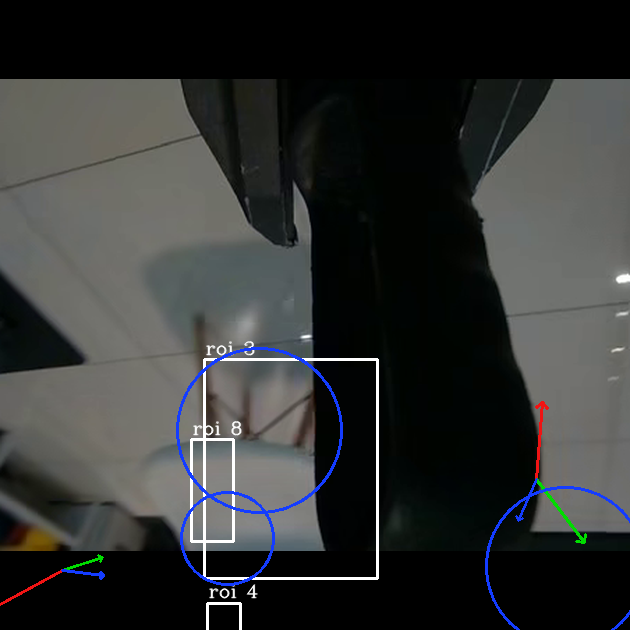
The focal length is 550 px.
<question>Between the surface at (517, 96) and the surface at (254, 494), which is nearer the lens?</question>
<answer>the surface at (517, 96)</answer>
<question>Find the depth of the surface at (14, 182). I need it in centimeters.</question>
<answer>around 84.0 centimeters</answer>
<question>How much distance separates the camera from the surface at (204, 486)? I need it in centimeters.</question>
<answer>around 85.8 centimeters</answer>
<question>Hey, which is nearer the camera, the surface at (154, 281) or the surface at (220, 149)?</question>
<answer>the surface at (220, 149)</answer>
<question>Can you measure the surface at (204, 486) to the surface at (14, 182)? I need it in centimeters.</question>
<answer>around 55.7 centimeters</answer>
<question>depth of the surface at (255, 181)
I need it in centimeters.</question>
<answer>around 7.5 centimeters</answer>
